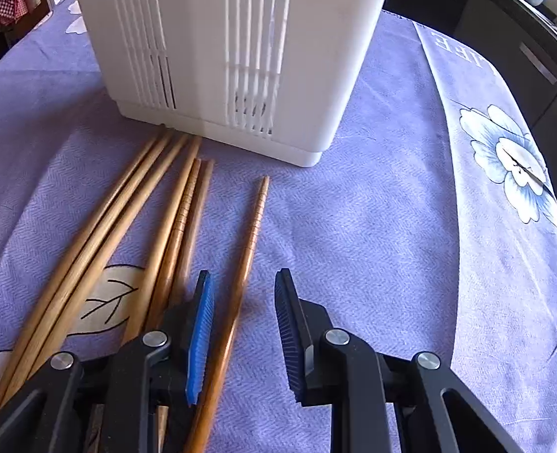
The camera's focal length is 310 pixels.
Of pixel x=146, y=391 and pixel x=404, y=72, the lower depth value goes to pixel x=146, y=391.
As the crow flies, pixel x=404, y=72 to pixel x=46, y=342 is 32.3 cm.
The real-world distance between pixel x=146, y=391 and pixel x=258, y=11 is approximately 12.1 cm.
